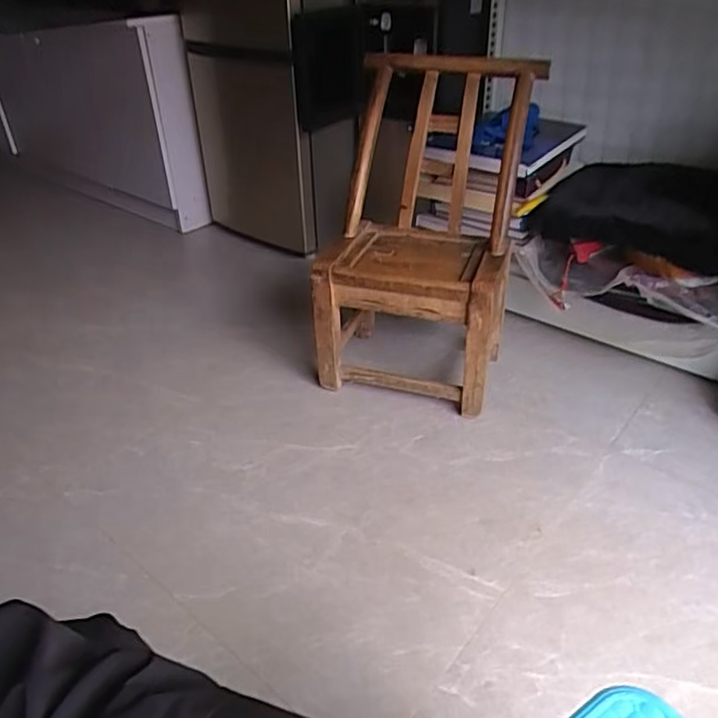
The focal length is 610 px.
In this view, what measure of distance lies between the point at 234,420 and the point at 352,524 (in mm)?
411

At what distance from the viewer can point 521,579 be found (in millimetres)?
1033

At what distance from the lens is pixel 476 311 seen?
3.948 feet

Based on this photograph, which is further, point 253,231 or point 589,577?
point 253,231

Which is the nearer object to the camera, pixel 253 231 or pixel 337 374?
pixel 337 374

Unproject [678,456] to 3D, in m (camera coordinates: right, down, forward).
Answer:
(0.649, 0.199, 1.249)

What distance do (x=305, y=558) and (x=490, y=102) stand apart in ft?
3.720

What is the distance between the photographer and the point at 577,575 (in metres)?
1.026

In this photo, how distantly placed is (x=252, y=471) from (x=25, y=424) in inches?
22.12

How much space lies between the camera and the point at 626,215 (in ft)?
4.215

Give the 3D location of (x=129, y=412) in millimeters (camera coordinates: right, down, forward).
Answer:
(-556, 130, 1485)

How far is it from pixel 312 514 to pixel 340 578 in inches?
5.83

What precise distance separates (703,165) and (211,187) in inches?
61.11

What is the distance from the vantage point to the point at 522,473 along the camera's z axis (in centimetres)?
122.5

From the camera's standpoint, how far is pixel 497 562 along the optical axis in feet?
3.490

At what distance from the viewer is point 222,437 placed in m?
1.348

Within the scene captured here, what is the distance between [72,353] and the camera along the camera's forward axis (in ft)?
5.362

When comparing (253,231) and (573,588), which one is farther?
(253,231)

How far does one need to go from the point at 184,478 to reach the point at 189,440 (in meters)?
0.104

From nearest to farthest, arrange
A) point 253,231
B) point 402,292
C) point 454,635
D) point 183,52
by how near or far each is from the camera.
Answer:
point 454,635
point 402,292
point 183,52
point 253,231

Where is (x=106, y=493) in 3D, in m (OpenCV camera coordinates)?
(-0.501, 0.268, 1.223)

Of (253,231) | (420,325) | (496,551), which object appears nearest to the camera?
(496,551)

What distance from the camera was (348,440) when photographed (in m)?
1.331
